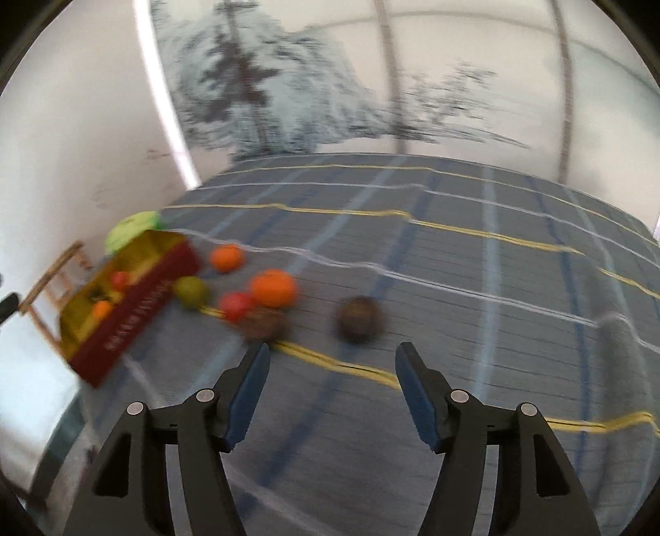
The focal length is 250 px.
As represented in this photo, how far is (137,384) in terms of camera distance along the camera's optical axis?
0.183m

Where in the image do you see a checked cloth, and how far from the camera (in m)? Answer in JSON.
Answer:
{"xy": [474, 297], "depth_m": 0.205}

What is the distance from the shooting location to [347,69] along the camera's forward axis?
1.803ft

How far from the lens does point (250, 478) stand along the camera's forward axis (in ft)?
0.393

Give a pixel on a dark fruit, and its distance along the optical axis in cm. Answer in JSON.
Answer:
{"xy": [360, 318], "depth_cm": 18.6}

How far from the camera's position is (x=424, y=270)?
242 mm

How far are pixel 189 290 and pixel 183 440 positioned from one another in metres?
0.221

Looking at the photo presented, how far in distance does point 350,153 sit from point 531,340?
619 mm

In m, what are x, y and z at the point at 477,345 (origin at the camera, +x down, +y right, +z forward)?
(0.052, 0.114, 0.170)

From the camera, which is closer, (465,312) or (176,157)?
(465,312)

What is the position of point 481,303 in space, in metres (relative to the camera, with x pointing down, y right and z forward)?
(0.022, 0.136, 0.198)

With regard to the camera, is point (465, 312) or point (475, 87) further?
point (475, 87)

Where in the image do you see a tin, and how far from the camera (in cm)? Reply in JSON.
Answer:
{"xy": [136, 305], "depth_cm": 23.1}

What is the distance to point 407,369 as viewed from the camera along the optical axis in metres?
0.093

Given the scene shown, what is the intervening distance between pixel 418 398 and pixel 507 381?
120 millimetres

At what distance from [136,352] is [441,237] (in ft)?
1.245

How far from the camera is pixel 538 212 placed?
295 millimetres

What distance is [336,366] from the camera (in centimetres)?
18.0

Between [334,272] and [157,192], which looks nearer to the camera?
[334,272]

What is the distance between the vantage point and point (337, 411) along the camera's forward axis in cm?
15.3
